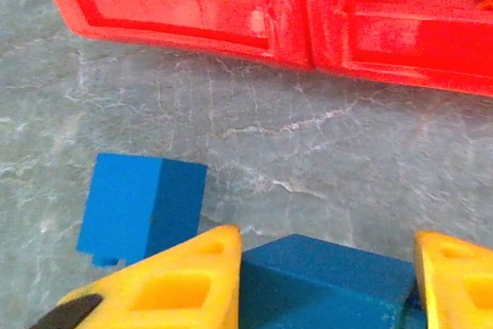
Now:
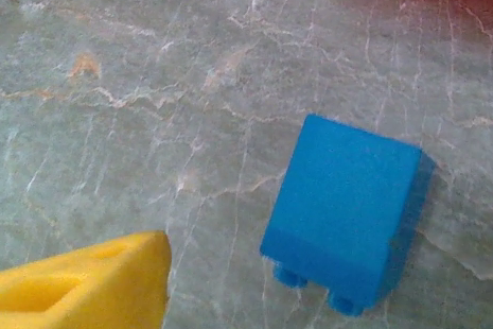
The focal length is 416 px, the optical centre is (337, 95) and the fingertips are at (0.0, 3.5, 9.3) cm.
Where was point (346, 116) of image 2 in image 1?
[150, 148]
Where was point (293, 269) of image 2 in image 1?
[98, 253]
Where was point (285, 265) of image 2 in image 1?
[94, 252]
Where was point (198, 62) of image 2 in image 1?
[46, 133]
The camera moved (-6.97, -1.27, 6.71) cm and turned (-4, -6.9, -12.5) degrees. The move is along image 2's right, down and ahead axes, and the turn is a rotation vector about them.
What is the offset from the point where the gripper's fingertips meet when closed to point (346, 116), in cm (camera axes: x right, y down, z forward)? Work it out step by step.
Match in image 1: (150, 148)
Lens distortion: small
Without the rotation = (150, 148) rotated by (4, 6.9, 12.5) degrees = (204, 83)
Disparity in x = 204 - 346 = -142 px
Pixels from centre = 204 - 337 = -133 px
Depth = (focal length * move right - pixels from centre * move ahead) / disparity = (416 * (-6.97) - (-133) * 6.71) / (-142) = (-2899.52 - (-892.43)) / (-142) = -2007.09 / (-142) = 14.1 cm
Right of the camera = (x - centre x) * depth / focal length = (346 - 337) * 14.1 / 416 = 0.3 cm
Down from the camera = (y - centre y) * depth / focal length = (116 - 95) * 14.1 / 416 = 0.7 cm
Offset = (right, down, depth) - fingertips = (0.3, 0.7, 14.1) - (0.0, 3.5, 9.3) = (0.3, -2.8, 4.8) cm
Would closing now pinch that exact spot? no
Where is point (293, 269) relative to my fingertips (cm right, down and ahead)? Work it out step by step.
Match in image 1: (98, 253)
Lens distortion: small
Without the rotation = (98, 253) rotated by (4, 6.9, 12.5) degrees = (141, 167)
Disparity in x = 141 - 293 = -152 px
Pixels from centre = 141 - 337 = -196 px
Depth = (focal length * move right - pixels from centre * move ahead) / disparity = (416 * (-6.97) - (-196) * 6.71) / (-152) = (-2899.52 - (-1315.16)) / (-152) = -1584.36 / (-152) = 10.4 cm
Right of the camera = (x - centre x) * depth / focal length = (293 - 337) * 10.4 / 416 = -1.1 cm
Down from the camera = (y - centre y) * depth / focal length = (269 - 95) * 10.4 / 416 = 4.4 cm
Offset = (right, down, depth) - fingertips = (-1.1, 4.4, 10.4) - (0.0, 3.5, 9.3) = (-1.1, 0.9, 1.1) cm
Would closing now pinch that exact spot? maybe
